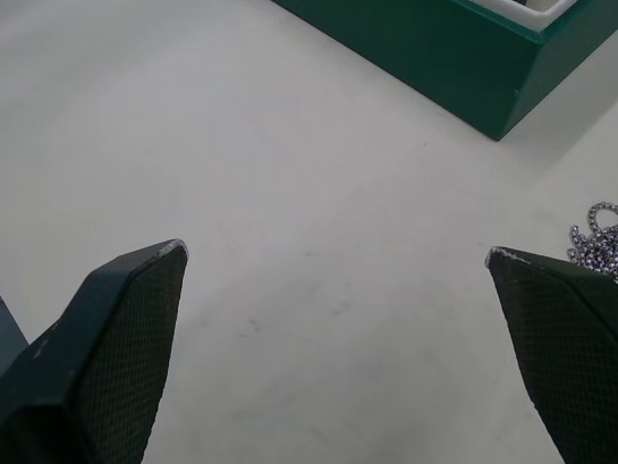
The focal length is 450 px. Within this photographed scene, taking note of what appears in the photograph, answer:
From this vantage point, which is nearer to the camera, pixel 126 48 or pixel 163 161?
pixel 163 161

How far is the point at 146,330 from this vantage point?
7.7 centimetres

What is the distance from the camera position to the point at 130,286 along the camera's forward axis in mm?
72

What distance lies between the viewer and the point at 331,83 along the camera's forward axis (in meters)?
0.23

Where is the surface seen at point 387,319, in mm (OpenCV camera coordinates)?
(29, 33, 167)

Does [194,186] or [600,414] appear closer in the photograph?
[600,414]

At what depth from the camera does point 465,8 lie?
6.89 inches

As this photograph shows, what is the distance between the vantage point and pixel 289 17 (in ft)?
0.85

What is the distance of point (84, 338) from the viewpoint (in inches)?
2.40

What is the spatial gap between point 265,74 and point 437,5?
0.312 feet

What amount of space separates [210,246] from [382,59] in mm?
133

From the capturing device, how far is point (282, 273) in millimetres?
180

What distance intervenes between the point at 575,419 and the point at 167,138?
202 mm

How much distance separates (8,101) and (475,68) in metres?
0.25

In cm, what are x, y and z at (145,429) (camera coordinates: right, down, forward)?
(-2.8, 3.4, 7.6)

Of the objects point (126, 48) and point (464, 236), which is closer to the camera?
point (464, 236)

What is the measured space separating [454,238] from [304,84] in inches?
4.46

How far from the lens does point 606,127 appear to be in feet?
0.66

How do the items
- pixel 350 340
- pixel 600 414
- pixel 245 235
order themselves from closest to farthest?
pixel 600 414 → pixel 350 340 → pixel 245 235

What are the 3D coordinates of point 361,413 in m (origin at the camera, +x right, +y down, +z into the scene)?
(0.017, 0.061, 0.150)

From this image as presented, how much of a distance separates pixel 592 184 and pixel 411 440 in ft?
0.43

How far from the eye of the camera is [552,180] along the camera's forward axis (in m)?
0.19

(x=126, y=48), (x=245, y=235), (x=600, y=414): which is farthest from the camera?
(x=126, y=48)
